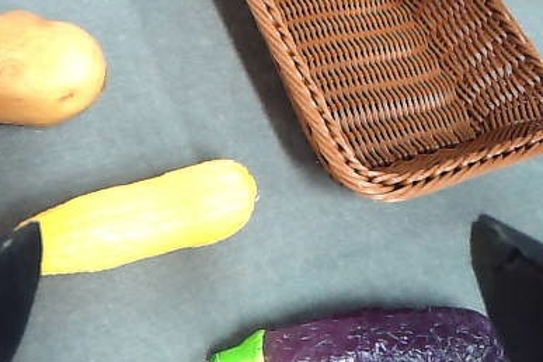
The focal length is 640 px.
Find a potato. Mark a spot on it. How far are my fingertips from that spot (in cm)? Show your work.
Where the fingertips would meet: pixel (258, 239), depth ≈ 13.3 cm
Potato: pixel (25, 68), depth ≈ 33.2 cm
Ahead = object depth - fingertip depth = 33.2 - 13.3 = 19.9 cm
Right of the fingertips ≈ -12.1 cm
Down from the fingertips ≈ -4.9 cm
Total distance = sqrt(ahead^2 + right^2 + down^2) = sqrt(19.9^2 + (-12.1)^2 + (-4.9)^2) = 23.8 cm
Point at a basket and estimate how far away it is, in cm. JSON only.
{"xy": [421, 89], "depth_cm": 47.6}
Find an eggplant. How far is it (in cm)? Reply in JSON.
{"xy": [439, 344], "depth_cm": 34.2}
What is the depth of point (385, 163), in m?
0.427
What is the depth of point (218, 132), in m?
0.412
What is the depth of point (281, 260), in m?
0.380
